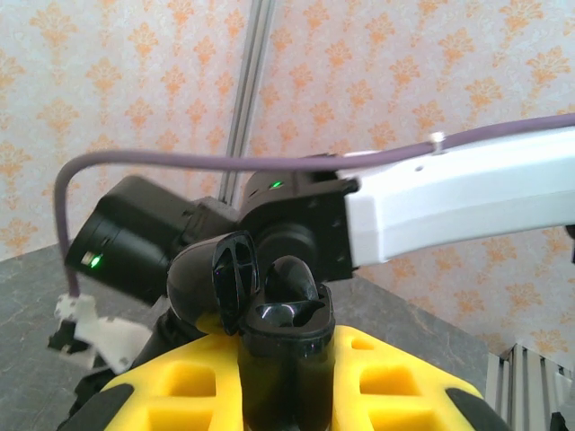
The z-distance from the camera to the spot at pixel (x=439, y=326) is 66.3cm.
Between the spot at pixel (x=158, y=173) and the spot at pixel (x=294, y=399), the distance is 74.6cm.
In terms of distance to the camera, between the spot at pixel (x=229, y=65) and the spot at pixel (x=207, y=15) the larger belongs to the spot at pixel (x=229, y=65).
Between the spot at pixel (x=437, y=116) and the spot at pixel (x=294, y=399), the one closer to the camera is the spot at pixel (x=294, y=399).
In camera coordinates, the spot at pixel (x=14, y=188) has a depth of 52.6cm.
